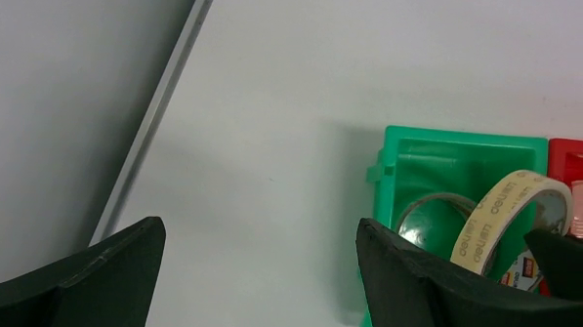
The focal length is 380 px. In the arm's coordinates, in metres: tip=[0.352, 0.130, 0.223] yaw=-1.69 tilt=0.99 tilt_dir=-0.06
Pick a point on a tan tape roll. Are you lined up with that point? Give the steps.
Tan tape roll: at (520, 187)
Going straight down, the gripper lands at: (288, 221)
Gap right in the picture: about 0.140 m
Gap up in the picture: about 0.020 m
Picture right, in the arm's axes = (cos(yaw), sin(yaw)) = (cos(-1.69), sin(-1.69)) = (-0.119, -0.993)
Picture up, in the arm's axes = (-sin(yaw), cos(yaw)) = (0.993, -0.119)
Move = gap right * picture right + gap up * picture up = 0.140 * (-0.119, -0.993) + 0.020 * (0.993, -0.119) = (0.003, -0.141) m
Goal = tip + move = (0.352, 0.130) + (0.003, -0.141) = (0.355, -0.011) m
Distance to move = sqrt(0.003^2 + (-0.141)^2) = 0.141 m
Lined up (within 0.02 m)? 0.141 >= 0.02, so no
